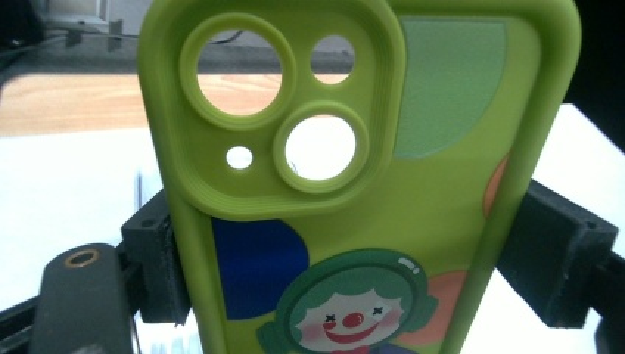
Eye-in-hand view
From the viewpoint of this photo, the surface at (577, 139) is 496 millimetres away.
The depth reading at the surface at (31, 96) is 295 millimetres.
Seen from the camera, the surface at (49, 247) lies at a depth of 223 millimetres.
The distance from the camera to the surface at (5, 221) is 225 millimetres.
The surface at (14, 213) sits 229 millimetres from the camera.
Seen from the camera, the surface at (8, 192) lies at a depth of 236 millimetres.
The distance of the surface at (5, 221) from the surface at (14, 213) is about 8 millimetres.
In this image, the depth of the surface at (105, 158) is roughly 270 millimetres.
